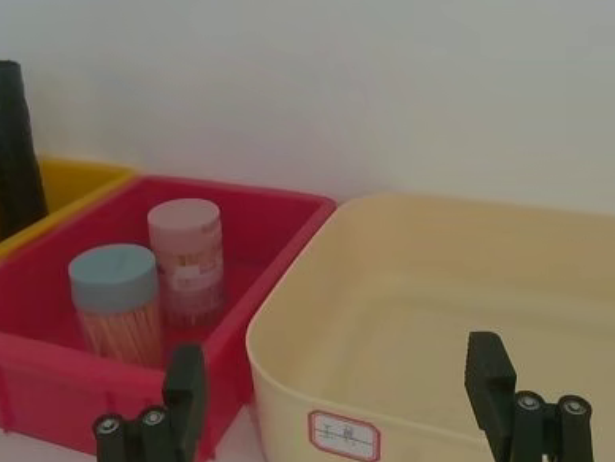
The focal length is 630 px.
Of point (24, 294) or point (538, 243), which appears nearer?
point (24, 294)

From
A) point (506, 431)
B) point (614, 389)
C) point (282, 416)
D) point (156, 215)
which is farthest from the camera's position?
point (156, 215)

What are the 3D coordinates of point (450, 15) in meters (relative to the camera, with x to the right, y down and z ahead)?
(0.096, -0.144, 0.412)

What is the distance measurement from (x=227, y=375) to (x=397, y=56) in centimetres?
24.8

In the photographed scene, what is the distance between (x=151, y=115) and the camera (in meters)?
0.52

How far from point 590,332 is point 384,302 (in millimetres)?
145

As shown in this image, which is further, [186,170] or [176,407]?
[186,170]

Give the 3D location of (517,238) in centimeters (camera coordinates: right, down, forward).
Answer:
(15.1, 0.6, 44.7)

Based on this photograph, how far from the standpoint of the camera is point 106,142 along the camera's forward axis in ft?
1.80

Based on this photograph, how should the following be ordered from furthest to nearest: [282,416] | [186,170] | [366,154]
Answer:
[186,170] → [366,154] → [282,416]

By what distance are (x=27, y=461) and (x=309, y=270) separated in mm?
191

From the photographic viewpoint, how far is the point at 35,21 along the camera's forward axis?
52.4cm

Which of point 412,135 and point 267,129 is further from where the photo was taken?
point 267,129

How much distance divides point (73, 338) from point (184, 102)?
20.5 centimetres

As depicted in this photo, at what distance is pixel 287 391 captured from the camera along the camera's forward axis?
26.9 centimetres

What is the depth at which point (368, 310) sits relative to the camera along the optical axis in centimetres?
45.9

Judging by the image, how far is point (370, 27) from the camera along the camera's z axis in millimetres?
433

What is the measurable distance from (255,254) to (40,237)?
162 millimetres

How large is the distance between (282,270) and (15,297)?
175 mm

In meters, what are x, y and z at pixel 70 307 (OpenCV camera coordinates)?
(-0.170, 0.055, 0.449)

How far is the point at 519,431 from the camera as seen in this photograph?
5.57 inches

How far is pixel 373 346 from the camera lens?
0.42 meters

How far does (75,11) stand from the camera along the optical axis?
19.95 inches
